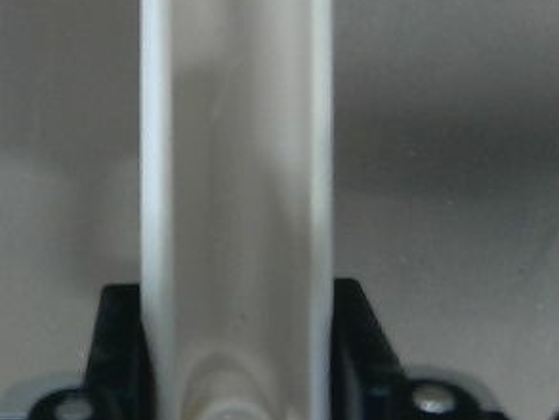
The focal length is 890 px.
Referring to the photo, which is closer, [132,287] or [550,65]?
[132,287]

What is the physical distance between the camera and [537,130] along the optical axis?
23.4 centimetres

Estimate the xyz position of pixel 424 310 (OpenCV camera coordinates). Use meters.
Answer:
(0.037, 0.026, 0.245)

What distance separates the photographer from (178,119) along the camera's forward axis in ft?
0.492

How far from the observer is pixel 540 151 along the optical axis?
0.236 meters

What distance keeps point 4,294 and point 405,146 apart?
108mm

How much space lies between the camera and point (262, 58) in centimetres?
15.2

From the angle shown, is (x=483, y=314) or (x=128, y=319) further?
(x=483, y=314)

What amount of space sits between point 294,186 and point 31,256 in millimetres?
98

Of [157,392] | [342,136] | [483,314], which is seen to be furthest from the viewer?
[483,314]

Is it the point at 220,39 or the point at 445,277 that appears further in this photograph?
the point at 445,277

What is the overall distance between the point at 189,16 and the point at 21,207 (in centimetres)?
8.8

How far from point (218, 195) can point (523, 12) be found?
0.355 feet

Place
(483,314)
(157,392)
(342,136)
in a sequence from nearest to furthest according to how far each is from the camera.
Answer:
(157,392)
(342,136)
(483,314)

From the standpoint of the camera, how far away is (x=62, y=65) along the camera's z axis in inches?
8.16

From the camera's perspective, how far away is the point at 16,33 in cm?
20.3

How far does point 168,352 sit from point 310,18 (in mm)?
59

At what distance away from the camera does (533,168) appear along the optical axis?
0.777 feet

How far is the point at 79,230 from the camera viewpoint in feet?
0.727

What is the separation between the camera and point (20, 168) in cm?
21.4

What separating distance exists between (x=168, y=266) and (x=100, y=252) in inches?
3.33

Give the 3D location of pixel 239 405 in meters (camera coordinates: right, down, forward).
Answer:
(-0.007, 0.032, 0.152)

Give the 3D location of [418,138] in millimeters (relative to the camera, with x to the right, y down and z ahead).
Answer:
(35, -18, 229)
